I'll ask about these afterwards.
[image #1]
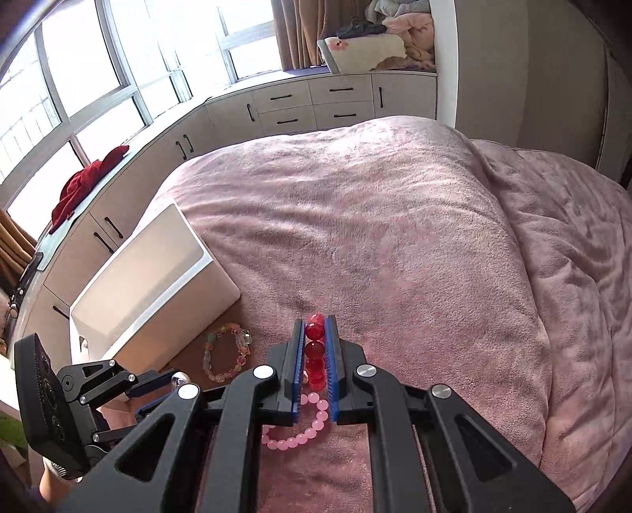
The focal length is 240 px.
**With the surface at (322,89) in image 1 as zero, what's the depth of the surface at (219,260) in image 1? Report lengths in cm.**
-76.8cm

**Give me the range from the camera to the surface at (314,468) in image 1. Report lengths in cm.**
18.3cm

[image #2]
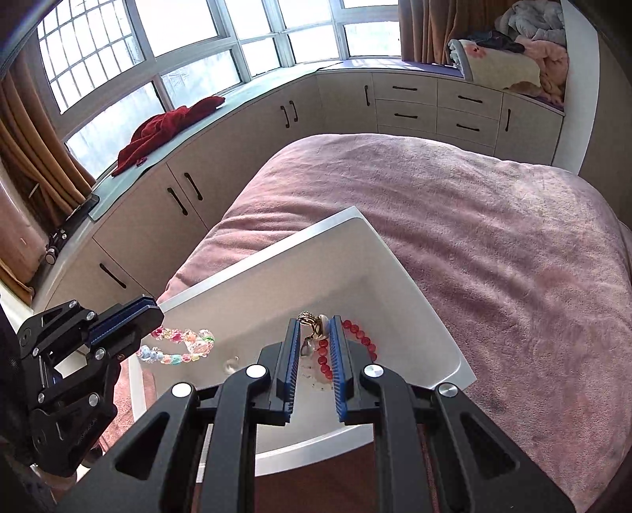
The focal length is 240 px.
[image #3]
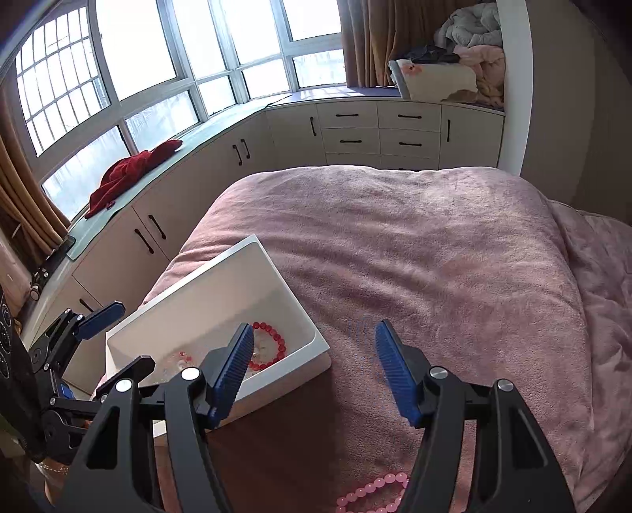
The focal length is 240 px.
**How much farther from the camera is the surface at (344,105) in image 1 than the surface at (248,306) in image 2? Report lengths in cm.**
93.7cm

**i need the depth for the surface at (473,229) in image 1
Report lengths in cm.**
25.5cm

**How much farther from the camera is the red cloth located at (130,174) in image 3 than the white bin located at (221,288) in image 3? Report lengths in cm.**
50.0cm

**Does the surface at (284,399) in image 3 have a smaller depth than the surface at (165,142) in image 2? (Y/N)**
Y

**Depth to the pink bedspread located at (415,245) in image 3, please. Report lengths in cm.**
35.6cm

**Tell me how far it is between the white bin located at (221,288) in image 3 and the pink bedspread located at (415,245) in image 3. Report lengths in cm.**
29.5cm

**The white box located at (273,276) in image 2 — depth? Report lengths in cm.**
23.8cm

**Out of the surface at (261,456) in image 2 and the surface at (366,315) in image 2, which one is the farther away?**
the surface at (366,315) in image 2

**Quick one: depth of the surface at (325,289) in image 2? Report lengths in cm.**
28.6cm

